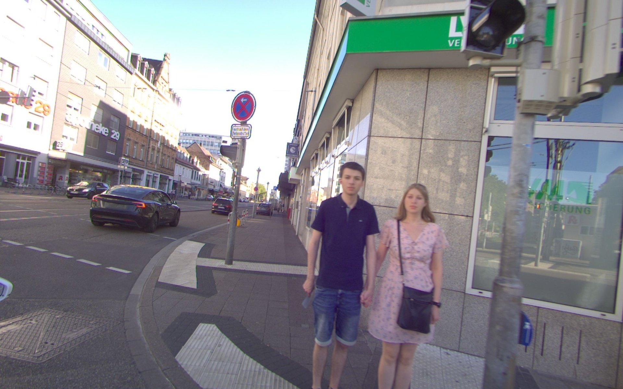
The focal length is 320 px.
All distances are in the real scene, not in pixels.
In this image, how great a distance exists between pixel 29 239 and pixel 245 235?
7.74 meters

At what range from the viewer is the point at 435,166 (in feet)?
12.8

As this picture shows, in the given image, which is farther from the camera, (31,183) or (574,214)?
(31,183)

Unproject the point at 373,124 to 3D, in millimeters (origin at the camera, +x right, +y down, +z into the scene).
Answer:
(787, -980, 4139)

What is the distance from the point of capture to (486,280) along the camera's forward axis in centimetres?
373

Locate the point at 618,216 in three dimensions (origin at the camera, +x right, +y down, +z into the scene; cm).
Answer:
(336, 14, 352)

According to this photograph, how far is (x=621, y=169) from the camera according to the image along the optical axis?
3.64 meters

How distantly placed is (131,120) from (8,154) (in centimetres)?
2080

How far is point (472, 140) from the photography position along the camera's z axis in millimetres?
3805

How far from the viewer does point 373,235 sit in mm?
2391

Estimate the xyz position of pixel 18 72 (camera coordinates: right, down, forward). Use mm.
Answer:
(-23515, -10083, 25603)

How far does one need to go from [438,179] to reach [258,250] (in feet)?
23.0

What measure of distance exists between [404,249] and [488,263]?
2.07 meters

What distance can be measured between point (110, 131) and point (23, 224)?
36043mm

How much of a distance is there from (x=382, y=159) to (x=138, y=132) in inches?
2031

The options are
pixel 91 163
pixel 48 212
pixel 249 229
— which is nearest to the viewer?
pixel 48 212

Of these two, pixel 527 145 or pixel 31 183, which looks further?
pixel 31 183

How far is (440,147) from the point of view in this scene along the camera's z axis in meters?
3.92

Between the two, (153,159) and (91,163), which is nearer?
(91,163)

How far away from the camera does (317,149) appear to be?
10.3 metres

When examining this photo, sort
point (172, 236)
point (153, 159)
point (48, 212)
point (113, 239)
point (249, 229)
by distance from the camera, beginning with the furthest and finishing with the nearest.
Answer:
point (153, 159)
point (249, 229)
point (48, 212)
point (172, 236)
point (113, 239)

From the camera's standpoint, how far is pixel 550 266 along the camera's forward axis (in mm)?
3490

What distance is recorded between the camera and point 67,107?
104 ft
